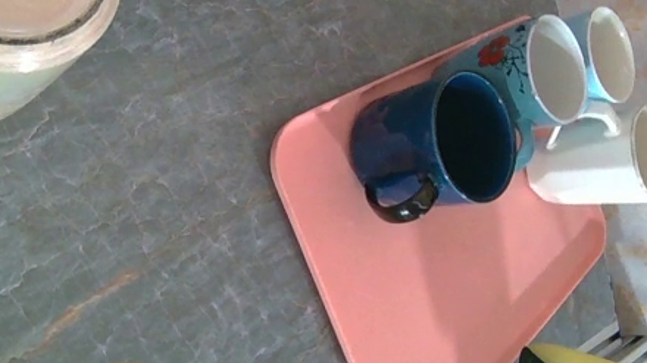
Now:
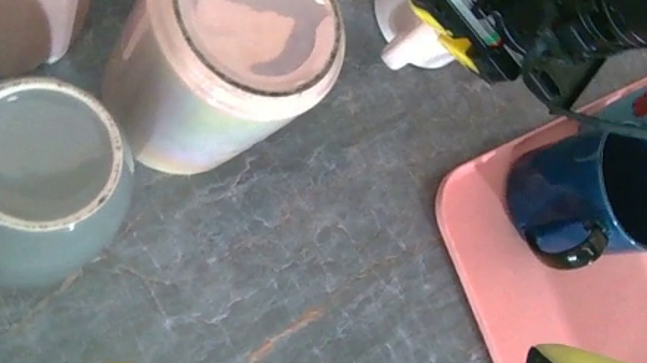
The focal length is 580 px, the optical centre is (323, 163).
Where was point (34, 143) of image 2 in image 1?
out of view
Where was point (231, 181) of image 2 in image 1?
[24, 134]
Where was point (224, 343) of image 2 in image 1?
[16, 315]
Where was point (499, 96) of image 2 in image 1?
[348, 40]
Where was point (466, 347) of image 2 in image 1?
[302, 301]
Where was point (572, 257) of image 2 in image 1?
[404, 211]
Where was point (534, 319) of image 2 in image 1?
[374, 269]
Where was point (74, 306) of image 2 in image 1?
out of view
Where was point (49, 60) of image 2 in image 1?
out of view
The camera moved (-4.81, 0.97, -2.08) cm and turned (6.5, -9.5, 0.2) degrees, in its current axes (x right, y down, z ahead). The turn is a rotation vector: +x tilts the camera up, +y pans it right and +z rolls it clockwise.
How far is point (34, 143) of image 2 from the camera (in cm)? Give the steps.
In image 1: out of view, so can't triangulate
Estimated depth ≈ 19.1 cm
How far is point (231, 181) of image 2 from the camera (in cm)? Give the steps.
In image 1: (24, 134)
Lens distortion: small
With the camera's turn undone = (24, 134) rotated by (-6.5, 9.5, -0.2) degrees = (137, 201)
Shift in x = 137 − 231 = -94 px
Pixels from centre = 137 − 323 = -186 px
Depth = (focal length × move right − pixels from centre × move ahead) ÷ shift = (580 × (-4.81) − (-186) × (-2.08)) ÷ (-94) = (-2789.8 − 386.88) ÷ (-94) = -3176.68 ÷ (-94) = 33.8 cm
